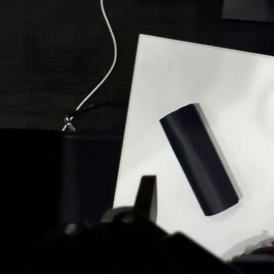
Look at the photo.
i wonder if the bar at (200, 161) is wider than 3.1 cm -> Yep
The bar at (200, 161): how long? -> 16.7 cm
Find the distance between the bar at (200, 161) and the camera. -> 47.8 cm
